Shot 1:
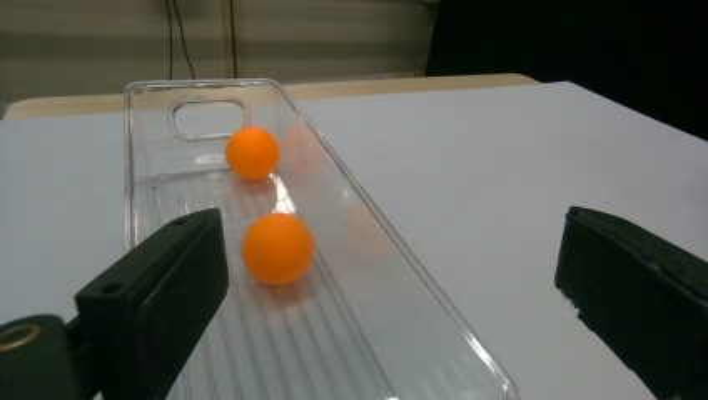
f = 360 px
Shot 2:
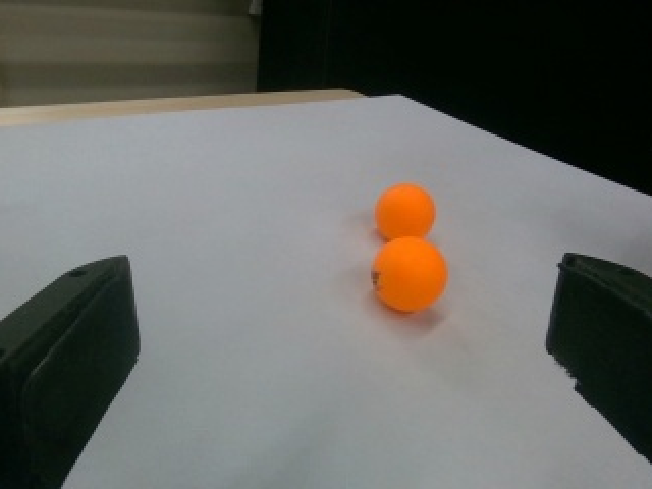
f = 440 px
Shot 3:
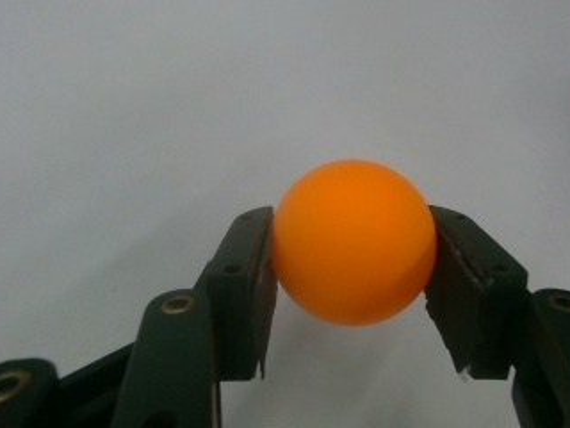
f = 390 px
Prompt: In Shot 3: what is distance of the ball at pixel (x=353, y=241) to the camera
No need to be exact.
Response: ~68 mm

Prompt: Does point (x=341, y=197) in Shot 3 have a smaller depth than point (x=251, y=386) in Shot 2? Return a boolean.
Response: True

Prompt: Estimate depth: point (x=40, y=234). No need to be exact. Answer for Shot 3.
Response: ~148 mm

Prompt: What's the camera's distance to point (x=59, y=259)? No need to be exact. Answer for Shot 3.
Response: ~145 mm

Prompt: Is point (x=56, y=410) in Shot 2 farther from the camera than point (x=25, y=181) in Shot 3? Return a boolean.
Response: False

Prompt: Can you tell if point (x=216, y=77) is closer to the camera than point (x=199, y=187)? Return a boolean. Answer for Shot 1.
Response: False

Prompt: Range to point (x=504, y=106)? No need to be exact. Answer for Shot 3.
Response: ~218 mm

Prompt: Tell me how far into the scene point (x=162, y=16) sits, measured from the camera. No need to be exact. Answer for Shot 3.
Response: ~212 mm

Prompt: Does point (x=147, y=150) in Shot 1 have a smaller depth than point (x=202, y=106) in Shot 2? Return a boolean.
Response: True

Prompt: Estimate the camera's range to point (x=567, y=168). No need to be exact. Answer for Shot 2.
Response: ~530 mm

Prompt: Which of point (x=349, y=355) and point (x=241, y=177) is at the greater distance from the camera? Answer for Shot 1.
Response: Point (x=241, y=177)

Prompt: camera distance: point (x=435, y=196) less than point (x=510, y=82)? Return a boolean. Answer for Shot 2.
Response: True

